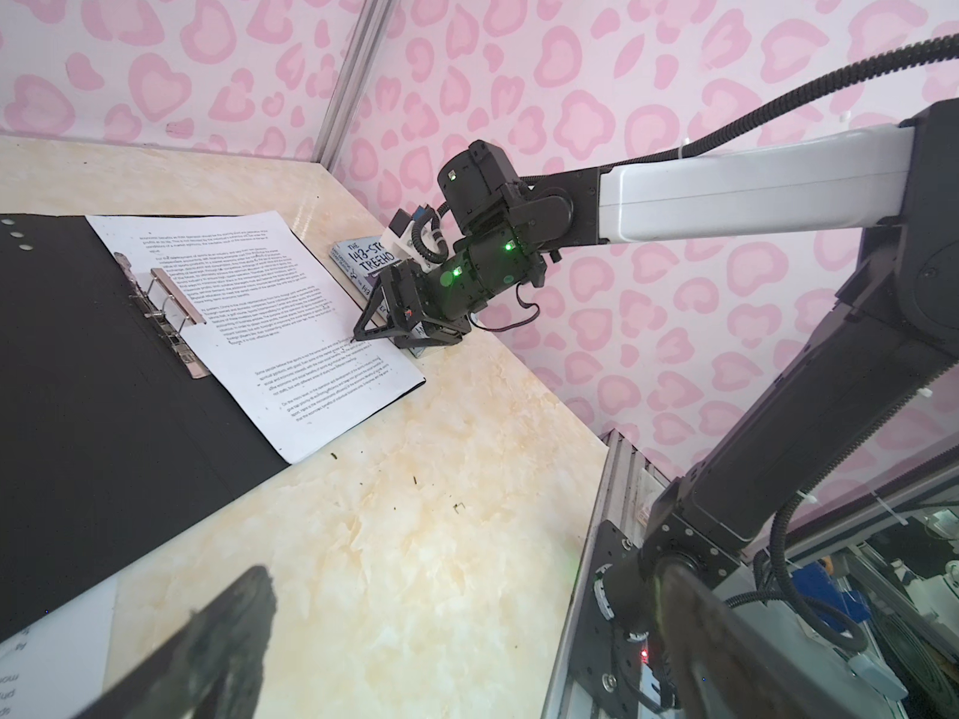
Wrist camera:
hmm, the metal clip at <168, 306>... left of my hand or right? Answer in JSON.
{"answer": "left"}
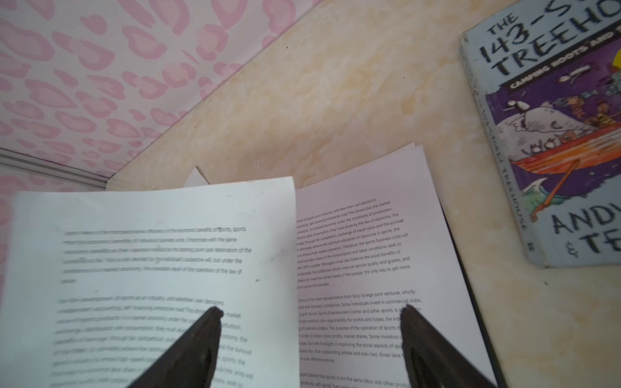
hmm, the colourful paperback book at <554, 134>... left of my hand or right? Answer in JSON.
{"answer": "right"}
